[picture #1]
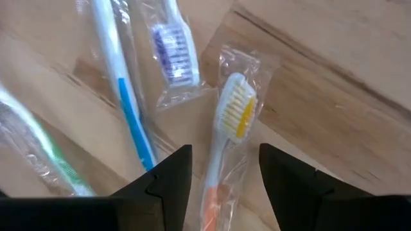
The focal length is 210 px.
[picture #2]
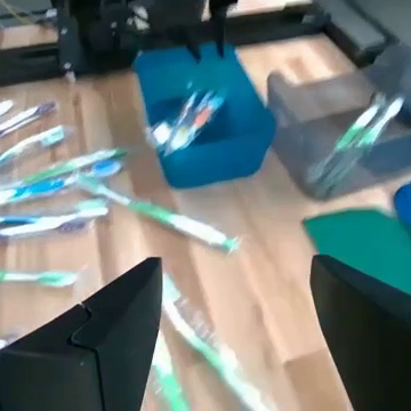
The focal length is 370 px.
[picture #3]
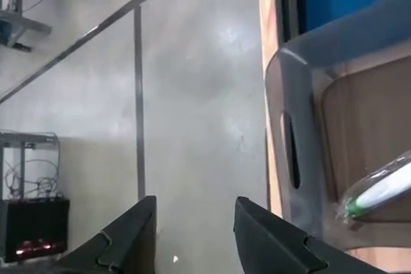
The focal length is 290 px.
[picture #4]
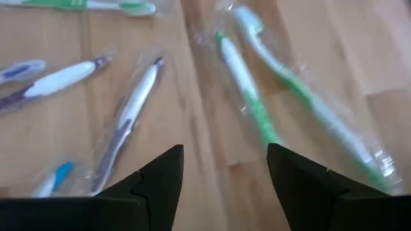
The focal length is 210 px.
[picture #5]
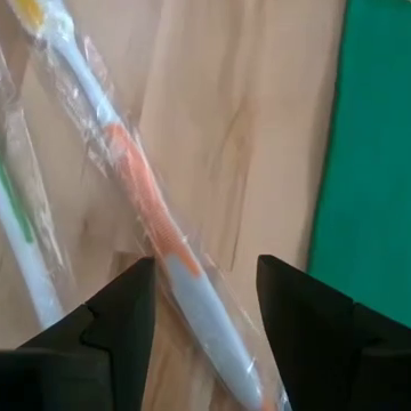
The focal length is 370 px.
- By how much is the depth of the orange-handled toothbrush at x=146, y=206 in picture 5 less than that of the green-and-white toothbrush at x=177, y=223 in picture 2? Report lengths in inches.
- 9.6 in
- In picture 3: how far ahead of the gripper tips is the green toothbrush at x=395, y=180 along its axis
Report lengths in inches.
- approximately 3.5 in
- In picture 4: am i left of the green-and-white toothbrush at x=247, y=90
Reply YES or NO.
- YES
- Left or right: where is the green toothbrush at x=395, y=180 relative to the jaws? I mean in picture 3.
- right
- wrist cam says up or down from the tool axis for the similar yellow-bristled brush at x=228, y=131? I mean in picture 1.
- up
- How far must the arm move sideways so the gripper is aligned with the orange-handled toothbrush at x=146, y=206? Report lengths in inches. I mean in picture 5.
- left by 0.9 in
